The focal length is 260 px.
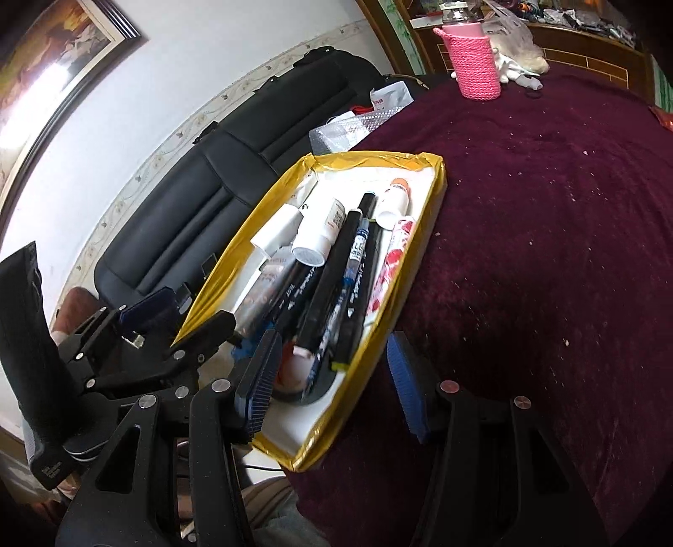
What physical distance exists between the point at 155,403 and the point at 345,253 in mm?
180

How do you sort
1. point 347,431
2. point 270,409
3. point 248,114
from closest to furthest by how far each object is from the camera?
point 347,431, point 270,409, point 248,114

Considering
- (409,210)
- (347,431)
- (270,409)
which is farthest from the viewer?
(409,210)

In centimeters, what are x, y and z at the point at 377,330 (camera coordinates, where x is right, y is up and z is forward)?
(2.7, -3.5, 15.6)

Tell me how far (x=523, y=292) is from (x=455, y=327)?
60 mm

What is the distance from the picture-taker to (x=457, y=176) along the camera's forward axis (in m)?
0.248

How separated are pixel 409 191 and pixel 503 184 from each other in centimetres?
10.2

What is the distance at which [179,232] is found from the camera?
3.105ft

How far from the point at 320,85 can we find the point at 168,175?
842 mm

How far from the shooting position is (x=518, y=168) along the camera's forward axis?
0.212m

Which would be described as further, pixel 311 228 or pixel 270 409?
pixel 311 228

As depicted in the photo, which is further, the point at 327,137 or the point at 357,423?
the point at 327,137

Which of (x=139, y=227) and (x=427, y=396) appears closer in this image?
(x=427, y=396)

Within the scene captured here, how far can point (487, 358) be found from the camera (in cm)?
14.5

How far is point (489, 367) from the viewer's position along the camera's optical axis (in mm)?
141

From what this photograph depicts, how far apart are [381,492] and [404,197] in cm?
24.8

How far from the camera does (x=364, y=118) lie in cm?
91.7

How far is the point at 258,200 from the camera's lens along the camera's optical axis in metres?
1.028

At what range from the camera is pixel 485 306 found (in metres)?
0.165

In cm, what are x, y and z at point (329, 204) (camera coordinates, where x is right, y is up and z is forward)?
(-0.3, 6.4, 23.1)

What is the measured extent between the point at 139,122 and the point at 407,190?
132.4 centimetres

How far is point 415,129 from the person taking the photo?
336 mm

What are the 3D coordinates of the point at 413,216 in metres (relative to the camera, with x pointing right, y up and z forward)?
(0.076, 0.055, 0.235)
